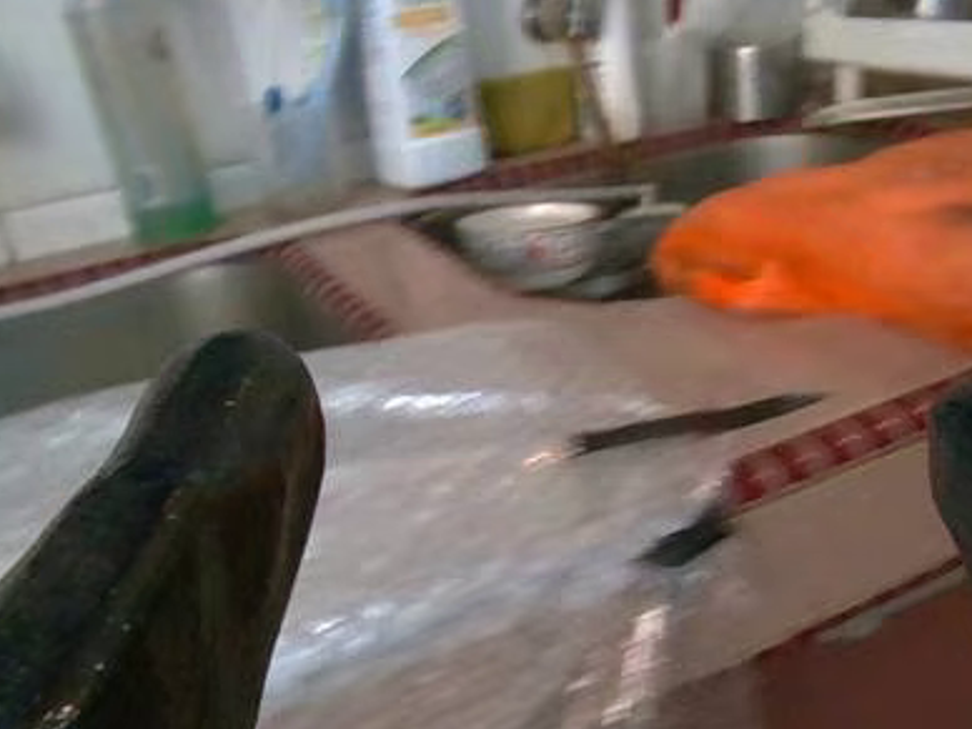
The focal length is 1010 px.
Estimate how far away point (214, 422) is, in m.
0.084
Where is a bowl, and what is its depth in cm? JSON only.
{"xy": [537, 246], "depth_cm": 65.5}
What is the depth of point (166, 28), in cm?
66.7
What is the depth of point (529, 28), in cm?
81.1
